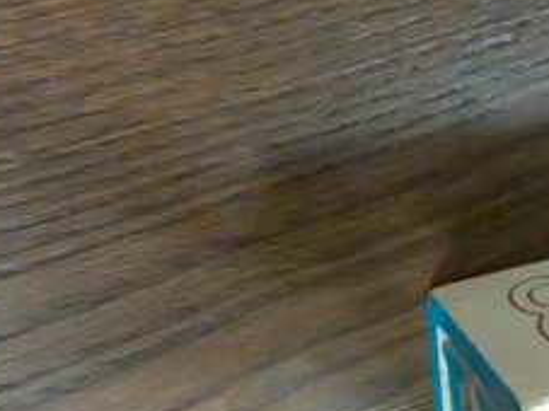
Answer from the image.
The z-distance from the camera to the spot at pixel (547, 383) is 0.085m.
Taking depth into account, the spot at pixel (533, 293) and the spot at pixel (480, 337) are 0.013m apart.
The distance between the lens and the spot at pixel (105, 180) is 0.097m.
From the viewpoint of this photo, the spot at pixel (533, 293) is 0.103m away.
The range from the camera to the spot at pixel (160, 206) is 0.099m.
The real-world distance between the spot at pixel (547, 383) and the spot at pixel (136, 66) is approximately 0.058m.
